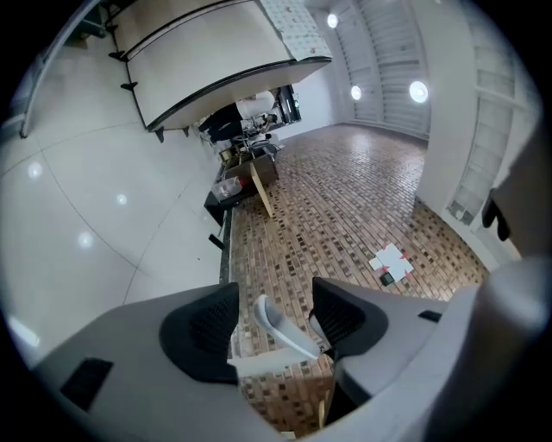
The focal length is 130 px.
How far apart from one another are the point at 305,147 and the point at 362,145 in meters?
1.487

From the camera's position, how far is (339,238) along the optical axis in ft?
3.663

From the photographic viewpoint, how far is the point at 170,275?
0.651 metres

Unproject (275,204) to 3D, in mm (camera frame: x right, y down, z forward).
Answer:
(-21, -198, 1789)

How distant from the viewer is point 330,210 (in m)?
1.399

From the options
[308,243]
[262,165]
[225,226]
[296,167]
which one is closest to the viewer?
[308,243]

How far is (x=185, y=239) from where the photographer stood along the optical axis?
0.931m

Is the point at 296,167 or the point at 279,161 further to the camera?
the point at 279,161

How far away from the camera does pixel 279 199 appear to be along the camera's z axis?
1.841 meters

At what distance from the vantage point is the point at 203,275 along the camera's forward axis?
979mm

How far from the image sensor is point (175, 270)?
27.94 inches

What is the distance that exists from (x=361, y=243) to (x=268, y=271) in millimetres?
855

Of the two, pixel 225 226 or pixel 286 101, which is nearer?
pixel 225 226

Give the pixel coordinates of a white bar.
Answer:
[263, 363]

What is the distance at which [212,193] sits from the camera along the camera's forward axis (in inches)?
66.31

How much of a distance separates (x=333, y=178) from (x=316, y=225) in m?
0.972

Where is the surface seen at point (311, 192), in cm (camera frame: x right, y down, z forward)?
(47.6, -35.0, 173.2)

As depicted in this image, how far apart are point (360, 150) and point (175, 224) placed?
3292mm
